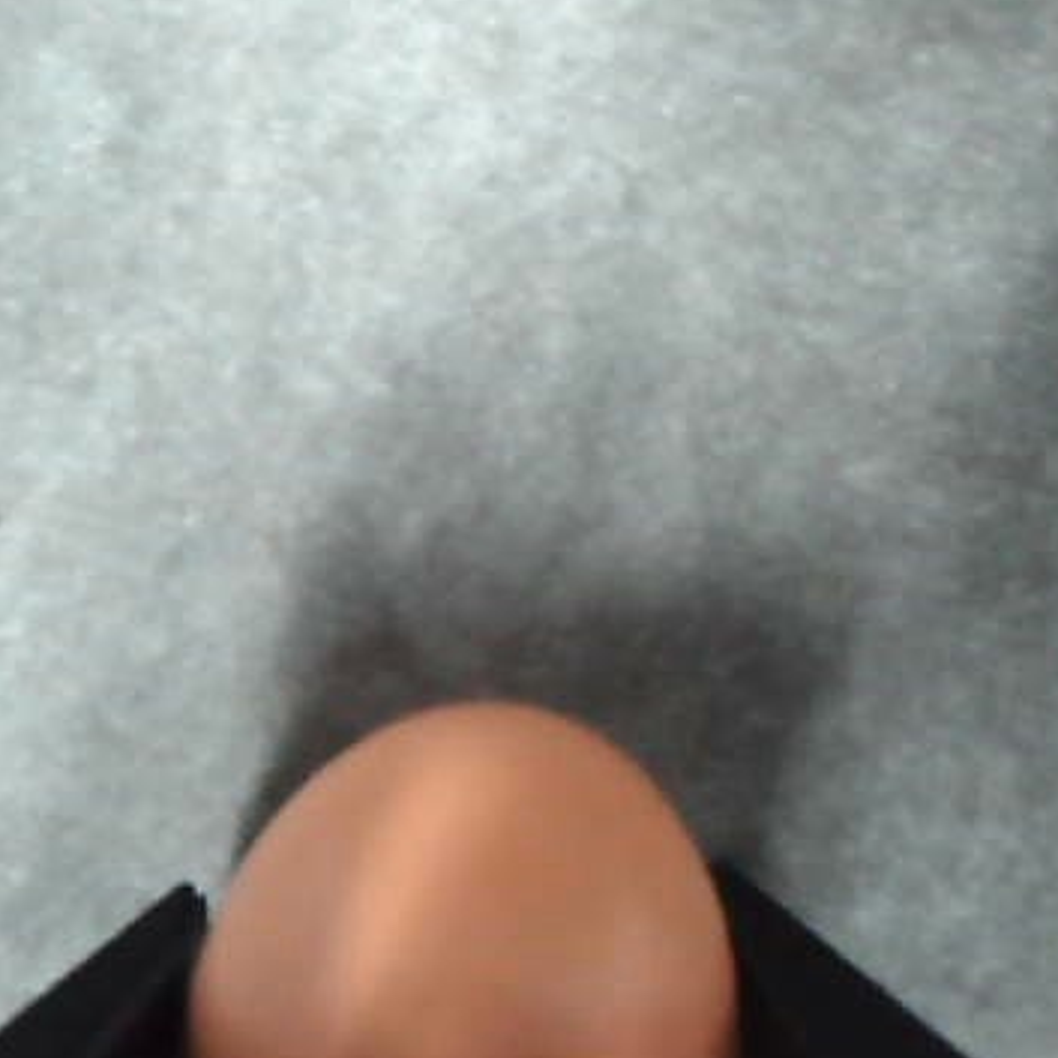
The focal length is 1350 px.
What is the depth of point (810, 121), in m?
0.119
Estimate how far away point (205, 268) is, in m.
0.126
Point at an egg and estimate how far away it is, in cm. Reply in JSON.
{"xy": [466, 975], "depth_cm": 8.7}
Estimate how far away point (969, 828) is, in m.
0.120
